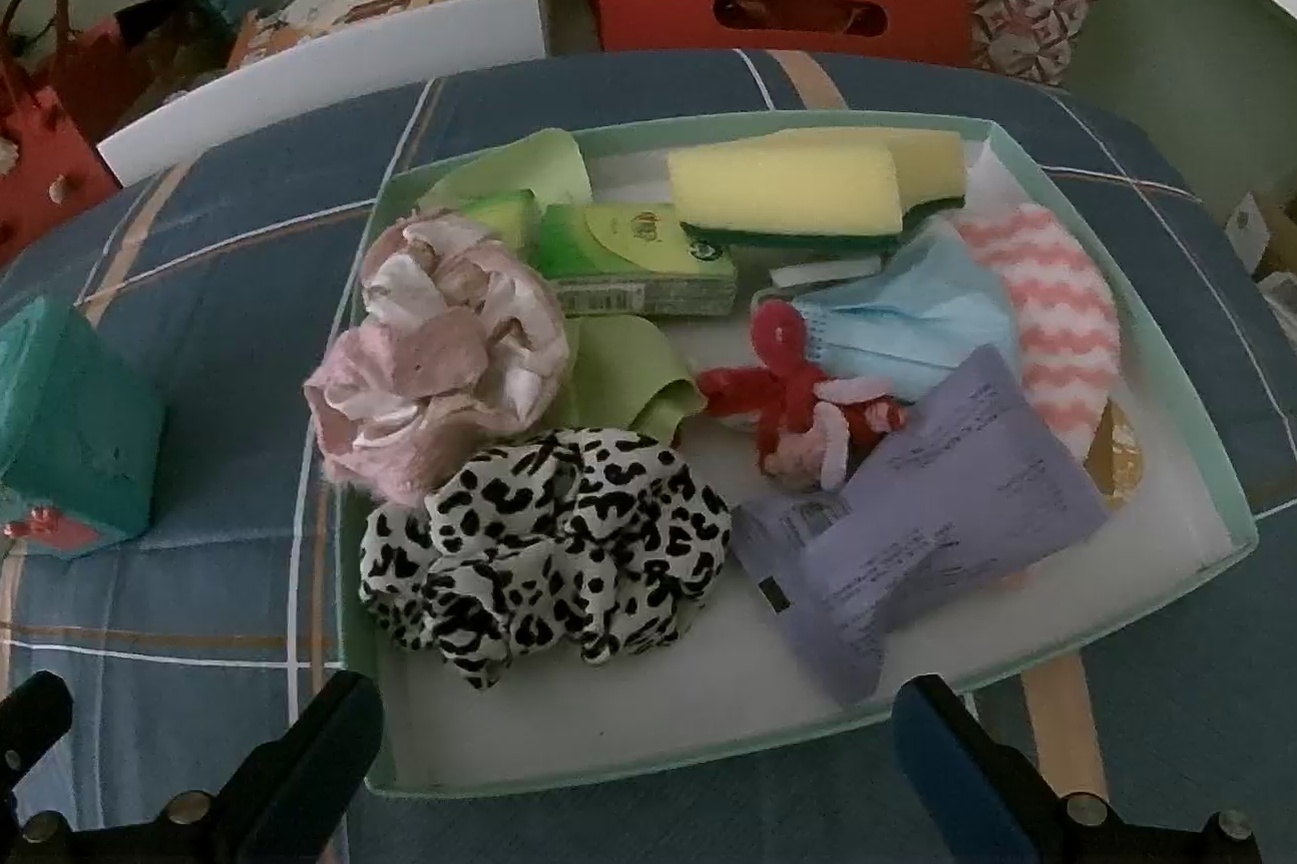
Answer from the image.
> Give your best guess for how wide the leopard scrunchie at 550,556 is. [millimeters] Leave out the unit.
51
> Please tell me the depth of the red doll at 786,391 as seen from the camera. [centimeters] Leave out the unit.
16.4
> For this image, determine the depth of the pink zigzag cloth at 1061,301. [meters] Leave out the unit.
0.171
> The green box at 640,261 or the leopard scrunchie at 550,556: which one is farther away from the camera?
green box
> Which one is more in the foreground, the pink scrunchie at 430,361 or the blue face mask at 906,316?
pink scrunchie
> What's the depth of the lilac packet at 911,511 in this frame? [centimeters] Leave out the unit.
14.0
